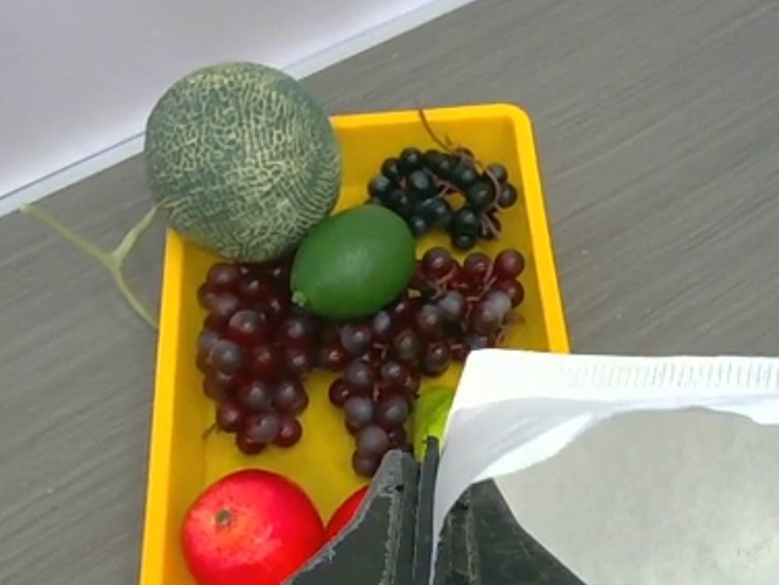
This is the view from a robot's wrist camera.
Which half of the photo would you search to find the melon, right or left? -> left
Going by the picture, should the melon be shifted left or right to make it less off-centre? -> right
